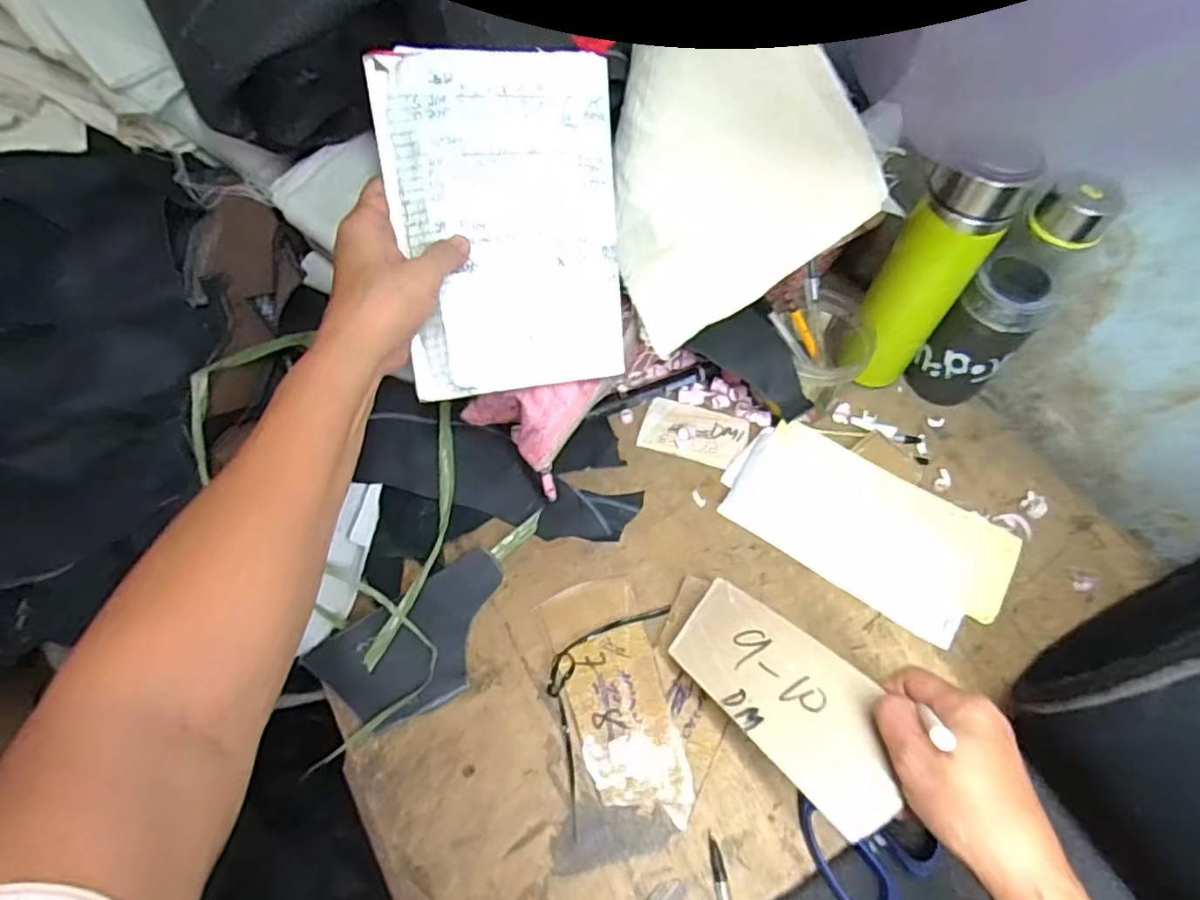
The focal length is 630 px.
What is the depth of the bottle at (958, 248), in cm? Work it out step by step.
Endpoints: (1010, 138), (855, 381)
Physical size ≈ 23.2 cm
Size in the image = sqrt((1010 - 855)^2 + (381 - 138)^2) = 288 px
Distance = focal length * physical size / size in the image = 630 * 23.2 / 288 = 50.8 cm
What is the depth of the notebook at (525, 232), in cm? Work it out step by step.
Endpoints: (489, 50), (489, 394)
Physical size ≈ 21.8 cm
Size in the image = 394 - 50 = 344 px
Distance = focal length * physical size / size in the image = 630 * 21.8 / 344 = 39.9 cm
